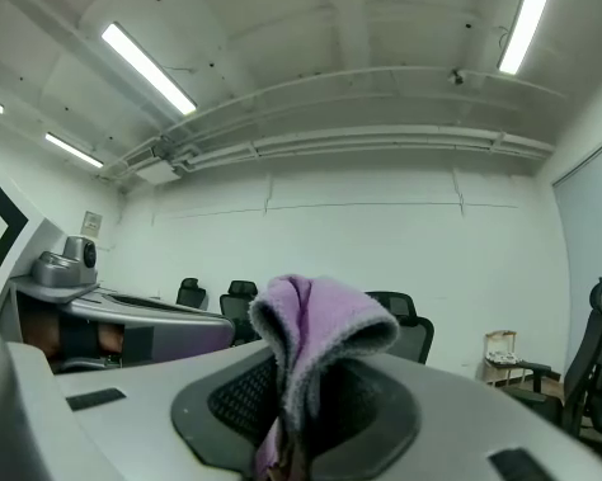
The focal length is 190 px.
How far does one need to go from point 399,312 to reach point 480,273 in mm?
1594

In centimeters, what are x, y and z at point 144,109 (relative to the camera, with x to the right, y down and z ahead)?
(-217.7, -183.5, 196.1)

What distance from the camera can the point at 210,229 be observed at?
2.716 m

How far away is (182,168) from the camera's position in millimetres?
2849

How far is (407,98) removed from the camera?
6.474 ft

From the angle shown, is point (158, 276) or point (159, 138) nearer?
point (159, 138)

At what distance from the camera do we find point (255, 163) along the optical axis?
9.247 feet

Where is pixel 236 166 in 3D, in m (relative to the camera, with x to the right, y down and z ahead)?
(-1.022, -1.179, 2.910)

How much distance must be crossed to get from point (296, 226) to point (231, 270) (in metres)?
1.026

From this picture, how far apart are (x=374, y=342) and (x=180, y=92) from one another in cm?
244.8

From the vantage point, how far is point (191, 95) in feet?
7.290

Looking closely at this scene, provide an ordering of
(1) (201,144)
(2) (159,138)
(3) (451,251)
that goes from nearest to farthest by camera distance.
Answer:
(3) (451,251) → (2) (159,138) → (1) (201,144)

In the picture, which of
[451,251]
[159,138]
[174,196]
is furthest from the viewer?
[174,196]

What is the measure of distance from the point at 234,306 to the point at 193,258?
114.3 cm

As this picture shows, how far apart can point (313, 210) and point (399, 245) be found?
108.4 cm

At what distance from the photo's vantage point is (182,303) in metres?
2.365

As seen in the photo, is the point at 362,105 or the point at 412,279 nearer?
the point at 412,279

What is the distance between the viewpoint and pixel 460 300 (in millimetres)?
1624

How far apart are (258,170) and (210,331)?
2.929 metres

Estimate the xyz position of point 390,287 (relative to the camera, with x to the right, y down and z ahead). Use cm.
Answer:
(93.7, 48.9, 187.7)

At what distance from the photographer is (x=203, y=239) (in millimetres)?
2700

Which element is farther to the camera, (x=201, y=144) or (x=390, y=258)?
(x=201, y=144)

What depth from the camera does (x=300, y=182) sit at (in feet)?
8.220
